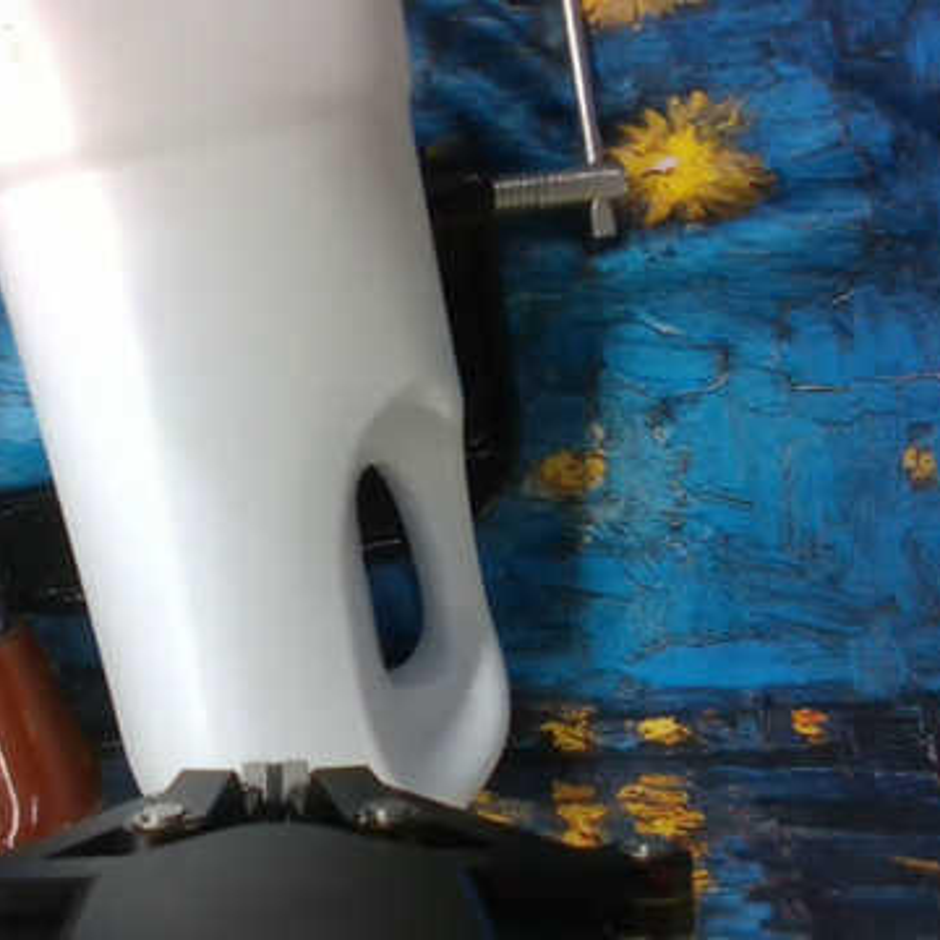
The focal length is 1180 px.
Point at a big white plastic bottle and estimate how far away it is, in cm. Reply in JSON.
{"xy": [181, 129], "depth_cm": 29.6}
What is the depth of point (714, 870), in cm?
43.0
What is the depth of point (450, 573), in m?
0.379
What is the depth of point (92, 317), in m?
0.314
